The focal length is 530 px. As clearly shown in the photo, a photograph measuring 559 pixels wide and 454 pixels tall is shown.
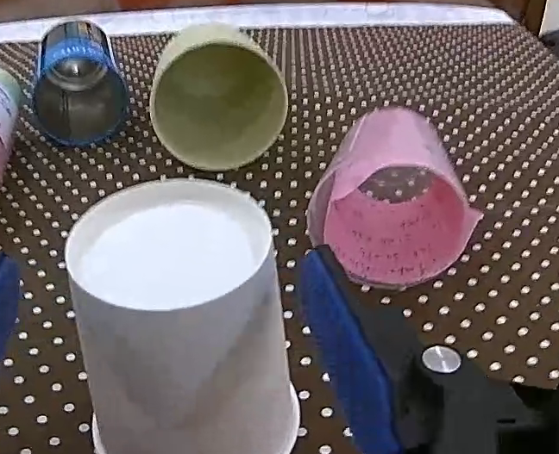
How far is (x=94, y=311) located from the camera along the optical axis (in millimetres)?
117

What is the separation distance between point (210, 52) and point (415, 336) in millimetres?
253

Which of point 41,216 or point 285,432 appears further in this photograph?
point 41,216

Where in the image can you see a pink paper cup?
(394,210)

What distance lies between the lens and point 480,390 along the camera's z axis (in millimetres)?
80

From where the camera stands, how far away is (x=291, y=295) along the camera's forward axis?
0.770 ft

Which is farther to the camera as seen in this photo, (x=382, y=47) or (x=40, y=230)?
(x=382, y=47)

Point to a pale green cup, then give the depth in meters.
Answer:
[219, 98], 0.334 meters

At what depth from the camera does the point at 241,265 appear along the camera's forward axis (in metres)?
0.12

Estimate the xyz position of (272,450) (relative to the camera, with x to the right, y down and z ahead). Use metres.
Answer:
(0.001, 0.073, 0.161)

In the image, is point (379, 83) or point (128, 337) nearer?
point (128, 337)

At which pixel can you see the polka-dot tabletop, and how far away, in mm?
(543, 364), 195 mm

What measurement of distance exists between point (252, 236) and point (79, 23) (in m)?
0.33

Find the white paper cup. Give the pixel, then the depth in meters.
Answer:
(186, 355), 0.119 meters

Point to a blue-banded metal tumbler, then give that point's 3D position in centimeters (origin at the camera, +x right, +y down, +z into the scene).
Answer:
[76,94], at (-13.5, -8.8, 32.9)

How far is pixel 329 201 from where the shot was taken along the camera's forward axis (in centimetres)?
22.2

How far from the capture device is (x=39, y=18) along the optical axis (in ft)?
2.09

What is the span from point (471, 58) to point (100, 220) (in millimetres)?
417

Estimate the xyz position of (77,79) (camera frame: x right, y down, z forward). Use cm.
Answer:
(-13.3, -9.7, 32.5)

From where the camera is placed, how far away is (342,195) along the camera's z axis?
22.4 cm

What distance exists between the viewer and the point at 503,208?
0.28 metres

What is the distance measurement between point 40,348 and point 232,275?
0.423 feet
